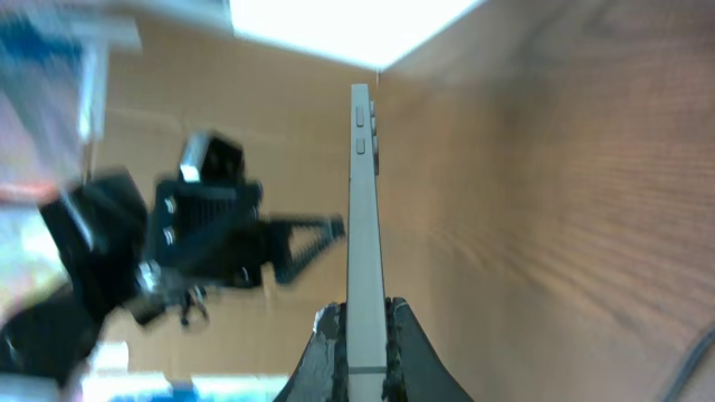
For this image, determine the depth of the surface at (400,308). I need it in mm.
Estimated at 87 mm.
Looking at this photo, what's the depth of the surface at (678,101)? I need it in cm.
That's 24.5 cm.
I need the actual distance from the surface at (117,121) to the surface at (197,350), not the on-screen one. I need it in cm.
roughly 54.8 cm
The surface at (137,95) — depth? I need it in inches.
Estimated at 29.2 in.
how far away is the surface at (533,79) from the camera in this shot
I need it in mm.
It's roughly 379 mm from the lens.
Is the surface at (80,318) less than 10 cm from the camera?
no
